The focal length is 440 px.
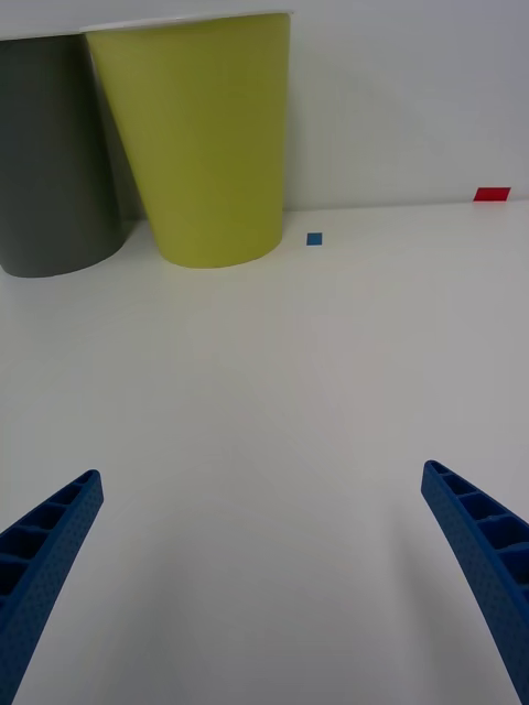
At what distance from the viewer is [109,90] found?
402 millimetres

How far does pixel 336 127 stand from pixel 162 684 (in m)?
0.587

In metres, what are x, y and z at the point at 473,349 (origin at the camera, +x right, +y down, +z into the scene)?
(0.170, -0.005, 0.344)

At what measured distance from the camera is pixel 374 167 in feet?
1.910

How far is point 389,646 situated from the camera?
186 mm

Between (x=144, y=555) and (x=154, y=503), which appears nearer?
(x=144, y=555)

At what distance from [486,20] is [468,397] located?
1.458ft

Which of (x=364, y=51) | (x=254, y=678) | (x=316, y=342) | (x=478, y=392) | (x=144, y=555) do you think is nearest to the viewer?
(x=254, y=678)

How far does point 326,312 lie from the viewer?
403mm

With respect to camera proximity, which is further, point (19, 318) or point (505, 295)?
point (19, 318)

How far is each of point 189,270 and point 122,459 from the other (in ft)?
0.896

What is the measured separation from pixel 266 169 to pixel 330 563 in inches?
14.96

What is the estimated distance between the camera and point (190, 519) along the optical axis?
0.797 ft

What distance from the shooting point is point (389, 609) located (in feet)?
0.649

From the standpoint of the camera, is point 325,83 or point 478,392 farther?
point 325,83

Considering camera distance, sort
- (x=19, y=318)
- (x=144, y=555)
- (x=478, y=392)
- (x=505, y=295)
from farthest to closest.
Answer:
1. (x=19, y=318)
2. (x=505, y=295)
3. (x=478, y=392)
4. (x=144, y=555)

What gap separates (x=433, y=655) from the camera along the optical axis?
7.18 inches

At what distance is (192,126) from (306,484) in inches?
12.99

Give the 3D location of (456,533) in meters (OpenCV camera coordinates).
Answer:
(0.056, 0.050, 0.121)

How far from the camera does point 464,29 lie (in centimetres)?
47.7

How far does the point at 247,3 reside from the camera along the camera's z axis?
0.479 meters

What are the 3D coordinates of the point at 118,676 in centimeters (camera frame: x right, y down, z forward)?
(-6.1, 13.9, 18.4)
